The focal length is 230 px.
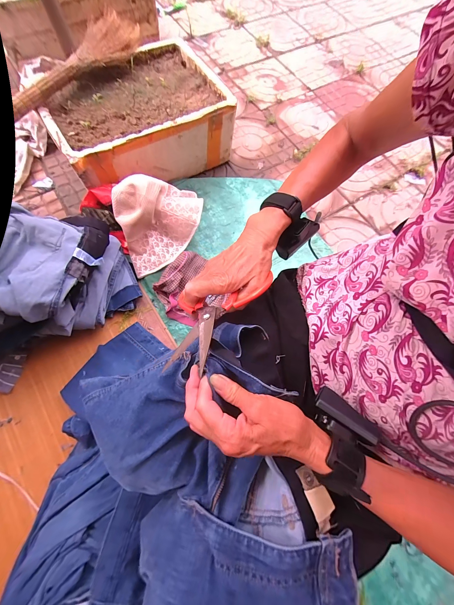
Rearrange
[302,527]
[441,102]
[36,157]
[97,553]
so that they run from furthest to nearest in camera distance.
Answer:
[36,157] > [97,553] > [302,527] > [441,102]

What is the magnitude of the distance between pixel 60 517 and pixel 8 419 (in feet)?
0.993

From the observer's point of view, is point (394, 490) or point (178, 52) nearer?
point (394, 490)

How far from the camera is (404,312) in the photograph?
0.841 ft

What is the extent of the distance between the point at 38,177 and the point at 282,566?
4.104 feet

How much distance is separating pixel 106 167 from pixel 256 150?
22.65 inches

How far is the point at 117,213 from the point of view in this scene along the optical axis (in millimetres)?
678

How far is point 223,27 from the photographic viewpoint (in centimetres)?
118.4

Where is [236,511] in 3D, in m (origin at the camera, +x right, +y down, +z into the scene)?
(0.010, 0.230, 0.262)

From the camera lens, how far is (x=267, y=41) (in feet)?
3.724

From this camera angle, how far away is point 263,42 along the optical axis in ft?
3.712

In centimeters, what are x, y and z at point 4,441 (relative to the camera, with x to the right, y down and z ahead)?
(-56.5, 35.3, 59.5)

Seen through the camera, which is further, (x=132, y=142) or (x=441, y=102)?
(x=132, y=142)

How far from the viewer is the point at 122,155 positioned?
682 mm

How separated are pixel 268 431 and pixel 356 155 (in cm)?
37.5

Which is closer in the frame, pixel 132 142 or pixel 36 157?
pixel 132 142

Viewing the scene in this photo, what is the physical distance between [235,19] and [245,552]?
79.48 inches

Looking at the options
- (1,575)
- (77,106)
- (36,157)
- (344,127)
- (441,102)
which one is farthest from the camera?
(36,157)

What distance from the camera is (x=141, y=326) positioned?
67.2 centimetres

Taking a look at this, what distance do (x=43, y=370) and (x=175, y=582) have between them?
0.625m

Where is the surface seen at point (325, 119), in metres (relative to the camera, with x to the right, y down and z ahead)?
(0.412, -0.764, 0.968)

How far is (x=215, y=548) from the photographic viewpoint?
0.242 m

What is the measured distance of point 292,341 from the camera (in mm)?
329
